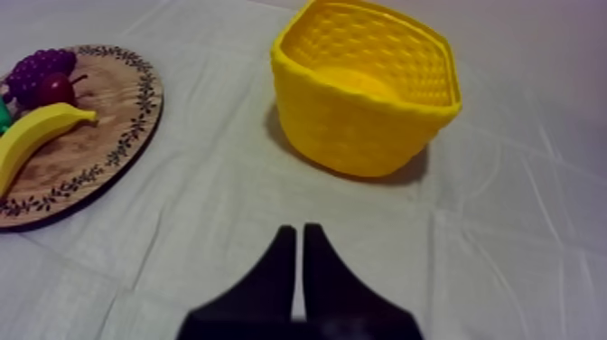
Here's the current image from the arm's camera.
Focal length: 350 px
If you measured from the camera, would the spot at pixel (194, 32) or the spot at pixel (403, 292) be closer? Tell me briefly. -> The spot at pixel (403, 292) is the nearer one.
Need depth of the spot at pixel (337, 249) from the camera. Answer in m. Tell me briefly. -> That's 0.299 metres.
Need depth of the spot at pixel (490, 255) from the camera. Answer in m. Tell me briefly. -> Roughly 0.323 metres.
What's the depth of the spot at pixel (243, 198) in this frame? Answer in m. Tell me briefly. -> Roughly 0.313 metres.
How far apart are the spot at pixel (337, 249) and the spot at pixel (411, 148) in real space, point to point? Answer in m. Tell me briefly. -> They're about 0.114 metres apart.
